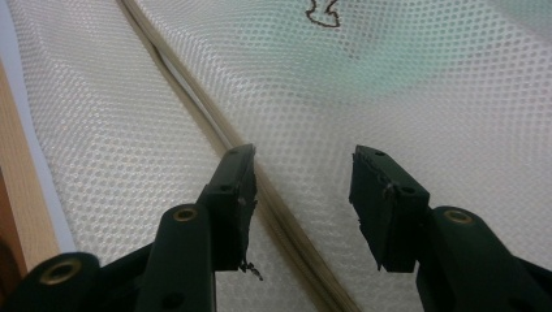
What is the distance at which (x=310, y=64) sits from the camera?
6.43 inches

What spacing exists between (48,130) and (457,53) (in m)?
0.23

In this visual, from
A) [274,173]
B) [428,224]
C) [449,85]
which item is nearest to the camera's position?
[428,224]

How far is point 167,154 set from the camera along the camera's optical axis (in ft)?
0.49

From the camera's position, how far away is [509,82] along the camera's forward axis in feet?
0.50

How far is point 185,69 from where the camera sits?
6.69 inches

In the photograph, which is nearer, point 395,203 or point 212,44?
point 395,203

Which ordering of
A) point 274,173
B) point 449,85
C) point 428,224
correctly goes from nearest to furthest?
1. point 428,224
2. point 274,173
3. point 449,85

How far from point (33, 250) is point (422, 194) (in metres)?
0.19

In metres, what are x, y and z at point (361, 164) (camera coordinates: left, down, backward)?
(-0.028, 0.003, -0.094)

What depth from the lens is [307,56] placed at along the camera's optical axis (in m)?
0.16

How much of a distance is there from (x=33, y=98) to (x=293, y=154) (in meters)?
0.16

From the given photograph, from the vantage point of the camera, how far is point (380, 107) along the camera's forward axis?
0.16m

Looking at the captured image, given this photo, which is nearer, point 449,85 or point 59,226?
point 59,226

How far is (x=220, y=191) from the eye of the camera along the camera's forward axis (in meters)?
0.07

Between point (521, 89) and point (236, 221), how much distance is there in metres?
0.17

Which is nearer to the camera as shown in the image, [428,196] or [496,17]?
[428,196]

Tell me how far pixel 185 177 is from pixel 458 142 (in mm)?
144

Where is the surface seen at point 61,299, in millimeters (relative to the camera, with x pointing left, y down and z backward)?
(37, 25, -49)

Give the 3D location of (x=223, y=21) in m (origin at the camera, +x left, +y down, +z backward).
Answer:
(0.033, -0.085, -0.179)

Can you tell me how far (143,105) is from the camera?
0.533 feet

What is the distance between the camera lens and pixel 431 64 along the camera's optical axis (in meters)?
0.17

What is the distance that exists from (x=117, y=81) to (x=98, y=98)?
0.050 ft
